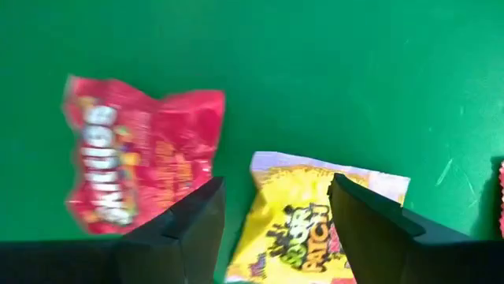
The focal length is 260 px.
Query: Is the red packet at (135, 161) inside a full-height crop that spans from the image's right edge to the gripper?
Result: no
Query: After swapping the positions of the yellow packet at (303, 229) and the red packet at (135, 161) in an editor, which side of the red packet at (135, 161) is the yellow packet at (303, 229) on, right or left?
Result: left
